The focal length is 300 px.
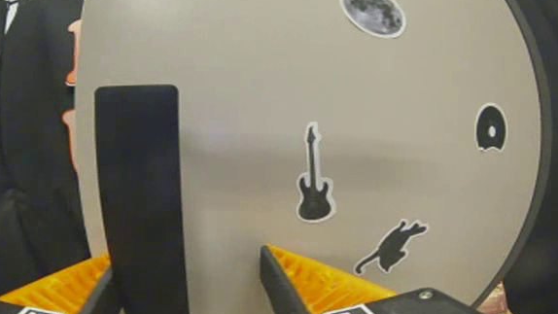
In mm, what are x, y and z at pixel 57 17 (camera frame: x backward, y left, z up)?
(-697, 737, 581)

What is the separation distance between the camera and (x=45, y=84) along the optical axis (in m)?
0.730

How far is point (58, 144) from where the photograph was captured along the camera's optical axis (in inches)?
30.79

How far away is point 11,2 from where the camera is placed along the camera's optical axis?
59.4 cm

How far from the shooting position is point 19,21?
0.640 m

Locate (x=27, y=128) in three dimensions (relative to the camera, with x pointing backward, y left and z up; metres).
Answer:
(-0.718, 0.834, 0.107)

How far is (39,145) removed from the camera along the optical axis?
747 millimetres

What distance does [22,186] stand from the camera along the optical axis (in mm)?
733

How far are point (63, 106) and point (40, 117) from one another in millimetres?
100

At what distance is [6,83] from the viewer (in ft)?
2.148

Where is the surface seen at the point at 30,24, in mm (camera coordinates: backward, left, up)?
(-666, 860, 570)

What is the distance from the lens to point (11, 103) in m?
0.676

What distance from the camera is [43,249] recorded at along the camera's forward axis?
789 mm
